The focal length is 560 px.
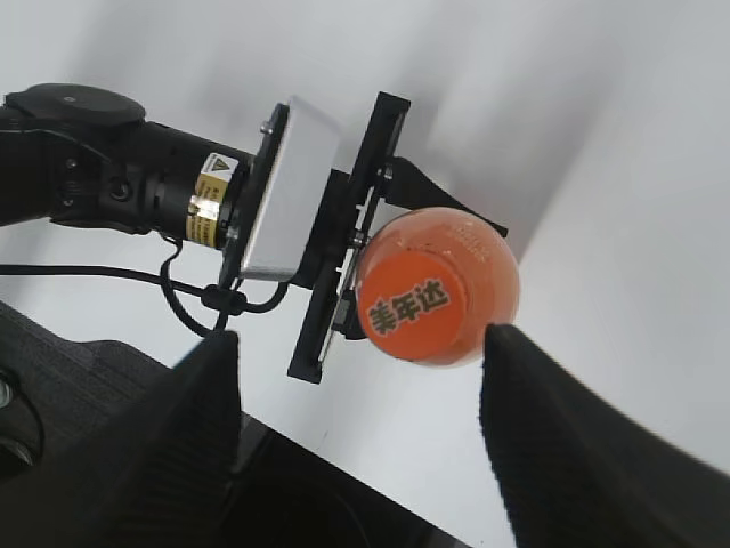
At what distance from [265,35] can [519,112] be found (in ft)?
0.642

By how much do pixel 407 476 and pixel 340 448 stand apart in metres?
0.053

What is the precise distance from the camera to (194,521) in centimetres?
9.1

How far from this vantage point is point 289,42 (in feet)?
1.361

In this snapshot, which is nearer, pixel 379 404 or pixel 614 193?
pixel 614 193

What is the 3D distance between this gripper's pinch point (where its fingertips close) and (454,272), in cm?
4.4

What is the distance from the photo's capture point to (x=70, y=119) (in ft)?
0.887

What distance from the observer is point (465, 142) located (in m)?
0.382

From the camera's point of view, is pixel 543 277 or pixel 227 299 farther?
pixel 543 277

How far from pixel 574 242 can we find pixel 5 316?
1.436 metres

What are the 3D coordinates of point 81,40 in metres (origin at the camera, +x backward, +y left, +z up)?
(-0.462, 0.234, 0.174)

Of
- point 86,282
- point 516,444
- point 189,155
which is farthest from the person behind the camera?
point 86,282

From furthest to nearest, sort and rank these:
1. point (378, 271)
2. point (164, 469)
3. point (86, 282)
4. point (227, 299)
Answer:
point (86, 282) > point (227, 299) > point (378, 271) > point (164, 469)

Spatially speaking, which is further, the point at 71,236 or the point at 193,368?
the point at 71,236

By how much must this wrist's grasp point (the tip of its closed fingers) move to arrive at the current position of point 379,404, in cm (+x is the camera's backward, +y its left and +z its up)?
(-28.3, -1.0, -8.4)

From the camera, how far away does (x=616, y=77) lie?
0.357 metres

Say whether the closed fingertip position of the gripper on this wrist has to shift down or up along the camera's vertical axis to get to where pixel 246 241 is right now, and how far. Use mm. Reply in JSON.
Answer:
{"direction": "up", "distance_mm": 30}

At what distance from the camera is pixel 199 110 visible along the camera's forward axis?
0.436m

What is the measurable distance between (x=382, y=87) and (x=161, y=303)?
24.0 centimetres

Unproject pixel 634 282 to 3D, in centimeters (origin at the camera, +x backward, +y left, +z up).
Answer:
(-35.6, -16.9, -1.9)

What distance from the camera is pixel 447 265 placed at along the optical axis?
15.3 cm

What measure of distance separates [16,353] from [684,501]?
1593 millimetres

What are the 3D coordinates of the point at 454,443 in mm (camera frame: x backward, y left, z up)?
(-390, -60, -133)

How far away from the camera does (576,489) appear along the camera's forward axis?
7.3 cm

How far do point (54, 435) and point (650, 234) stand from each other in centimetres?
142.9

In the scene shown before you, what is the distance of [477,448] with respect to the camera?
0.386 m

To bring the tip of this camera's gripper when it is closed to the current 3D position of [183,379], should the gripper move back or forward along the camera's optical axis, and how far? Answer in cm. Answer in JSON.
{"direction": "back", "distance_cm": 2.8}
